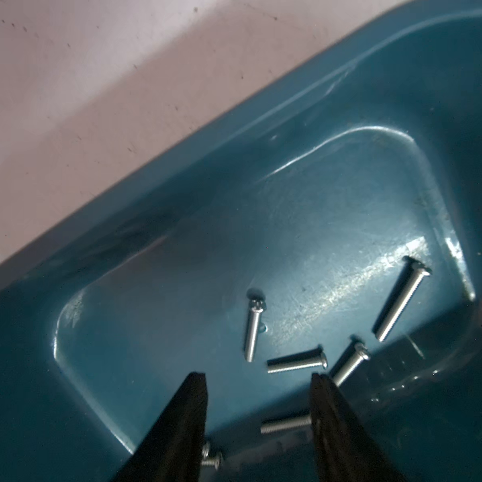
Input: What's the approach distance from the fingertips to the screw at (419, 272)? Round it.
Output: About 0.05 m.
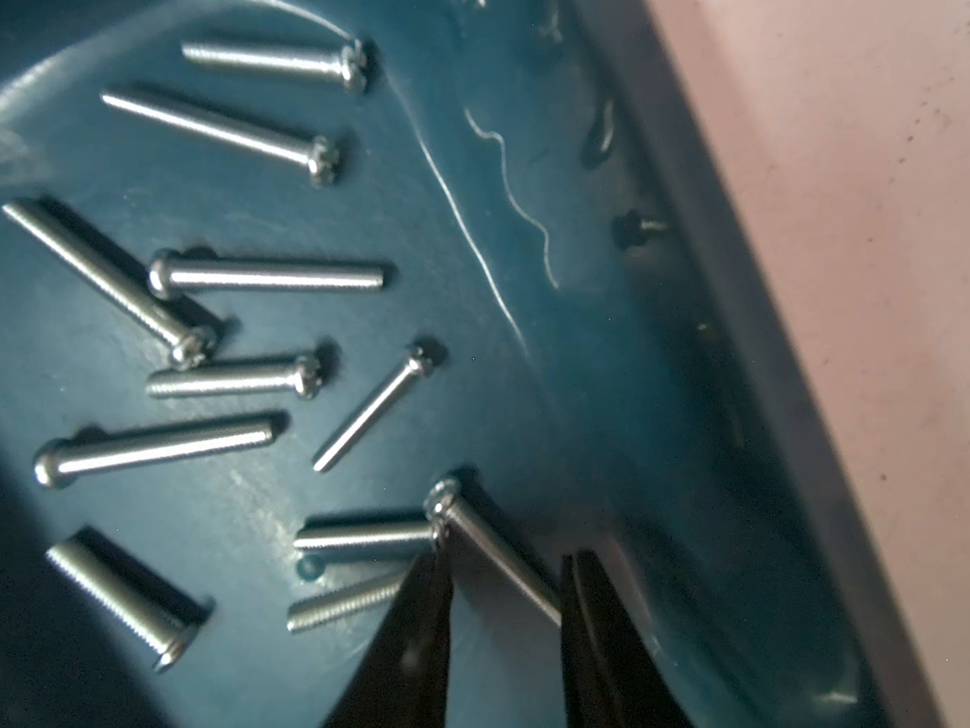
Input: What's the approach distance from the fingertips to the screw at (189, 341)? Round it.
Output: About 0.02 m.
